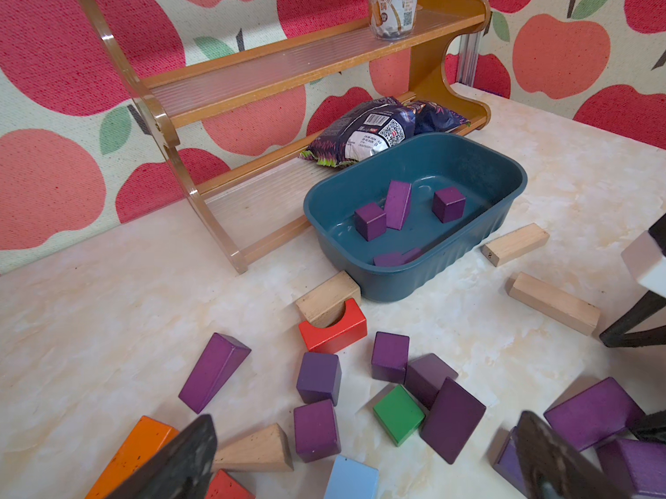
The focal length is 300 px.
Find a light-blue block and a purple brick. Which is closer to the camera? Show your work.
Light-blue block: pixel (351, 485), depth ≈ 19.0 cm
Purple brick: pixel (318, 430), depth ≈ 21.3 cm
Compare the depths: 19.0 < 21.3
Answer: light-blue block
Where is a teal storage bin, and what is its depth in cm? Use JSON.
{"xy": [407, 279], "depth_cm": 27.5}
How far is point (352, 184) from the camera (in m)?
0.372
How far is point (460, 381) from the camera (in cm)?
25.9
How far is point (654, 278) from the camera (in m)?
0.175
